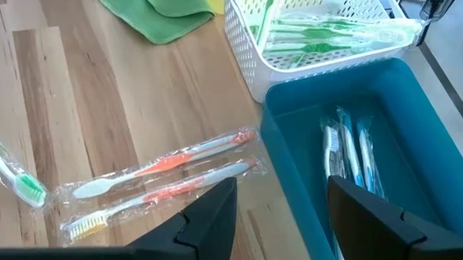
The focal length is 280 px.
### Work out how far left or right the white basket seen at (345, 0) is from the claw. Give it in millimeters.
That's 106 millimeters to the right.

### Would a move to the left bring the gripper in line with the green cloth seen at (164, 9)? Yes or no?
yes

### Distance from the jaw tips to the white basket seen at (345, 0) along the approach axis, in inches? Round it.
Approximately 13 inches.

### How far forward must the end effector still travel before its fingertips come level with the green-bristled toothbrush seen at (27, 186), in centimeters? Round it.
Approx. 11 centimeters.

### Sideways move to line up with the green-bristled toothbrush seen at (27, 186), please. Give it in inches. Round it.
Estimate: 8 inches to the left.

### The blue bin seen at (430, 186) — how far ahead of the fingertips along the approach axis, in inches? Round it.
About 8 inches along the axis.

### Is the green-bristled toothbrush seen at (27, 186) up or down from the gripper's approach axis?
Move the gripper down.

